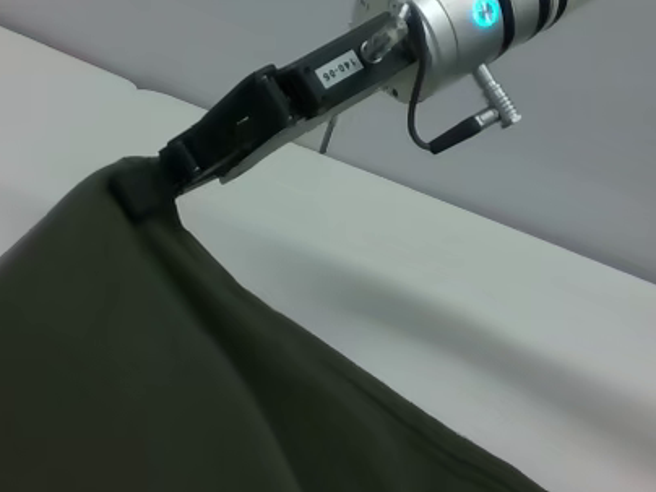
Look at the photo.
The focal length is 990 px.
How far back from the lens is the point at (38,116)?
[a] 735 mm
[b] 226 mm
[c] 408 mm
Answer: a
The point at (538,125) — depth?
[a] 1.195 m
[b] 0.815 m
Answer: b
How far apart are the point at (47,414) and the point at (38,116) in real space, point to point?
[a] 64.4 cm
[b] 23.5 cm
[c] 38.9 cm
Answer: c
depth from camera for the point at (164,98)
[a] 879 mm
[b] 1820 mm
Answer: a
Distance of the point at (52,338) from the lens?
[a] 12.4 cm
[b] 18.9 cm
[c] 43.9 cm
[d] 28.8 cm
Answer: c
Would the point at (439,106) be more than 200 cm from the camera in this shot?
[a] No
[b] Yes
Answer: a
